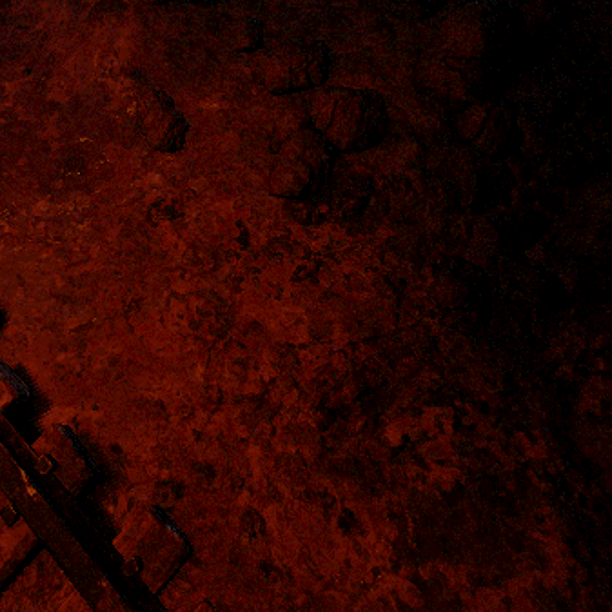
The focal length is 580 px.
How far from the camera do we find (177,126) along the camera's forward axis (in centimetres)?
237

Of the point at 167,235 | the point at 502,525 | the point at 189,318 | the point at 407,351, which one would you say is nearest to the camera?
the point at 502,525

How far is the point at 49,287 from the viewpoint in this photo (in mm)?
2286

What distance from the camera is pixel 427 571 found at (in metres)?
1.71

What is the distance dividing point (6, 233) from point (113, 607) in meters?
1.59

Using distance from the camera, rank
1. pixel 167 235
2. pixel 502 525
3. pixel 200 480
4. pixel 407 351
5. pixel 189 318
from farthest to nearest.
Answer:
pixel 167 235 > pixel 189 318 > pixel 407 351 > pixel 200 480 > pixel 502 525

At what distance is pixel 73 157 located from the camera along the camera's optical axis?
248 centimetres

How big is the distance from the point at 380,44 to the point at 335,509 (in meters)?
1.72

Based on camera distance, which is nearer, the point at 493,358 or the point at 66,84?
the point at 493,358

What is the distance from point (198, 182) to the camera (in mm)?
2313

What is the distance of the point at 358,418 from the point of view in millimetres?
1925

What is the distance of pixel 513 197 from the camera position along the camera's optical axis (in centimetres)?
218

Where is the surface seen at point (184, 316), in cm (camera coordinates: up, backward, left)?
(-4, -215, 46)

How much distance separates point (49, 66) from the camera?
263cm

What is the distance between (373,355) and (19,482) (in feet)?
3.95

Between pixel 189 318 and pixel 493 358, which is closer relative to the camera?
pixel 493 358

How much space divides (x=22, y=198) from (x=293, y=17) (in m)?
1.48

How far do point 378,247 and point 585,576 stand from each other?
42.8 inches

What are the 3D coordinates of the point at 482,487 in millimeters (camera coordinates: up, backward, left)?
(-502, -1819, -478)

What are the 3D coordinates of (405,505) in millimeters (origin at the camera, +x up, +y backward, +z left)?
(-556, -1789, -265)

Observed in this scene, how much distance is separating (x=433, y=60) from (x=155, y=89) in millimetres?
1143

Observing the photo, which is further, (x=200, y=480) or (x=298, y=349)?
(x=298, y=349)

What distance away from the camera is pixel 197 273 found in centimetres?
220
